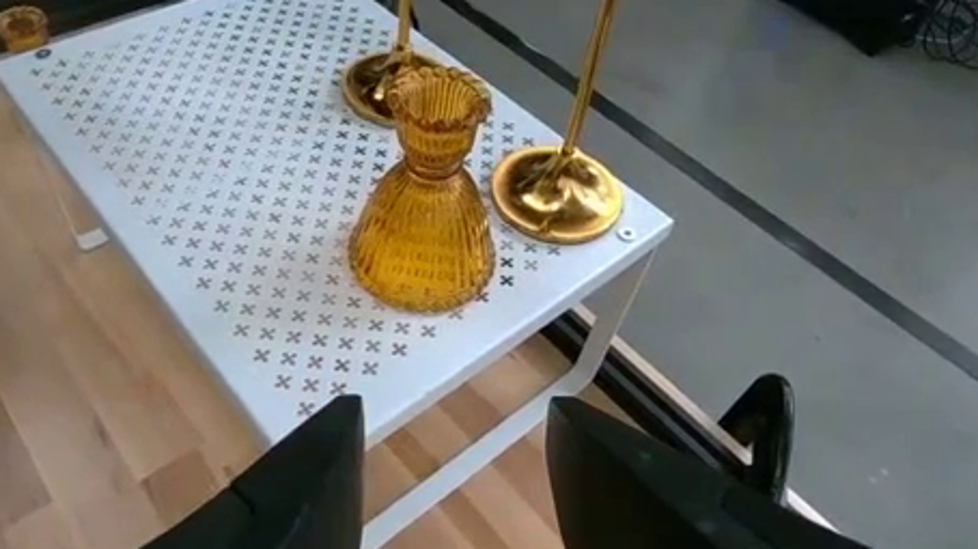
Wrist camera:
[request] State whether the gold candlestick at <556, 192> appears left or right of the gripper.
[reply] right
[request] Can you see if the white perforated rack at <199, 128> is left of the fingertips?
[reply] yes
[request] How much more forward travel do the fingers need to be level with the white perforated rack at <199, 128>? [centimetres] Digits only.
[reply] 29.2
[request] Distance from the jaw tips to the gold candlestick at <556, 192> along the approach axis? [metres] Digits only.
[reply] 0.246
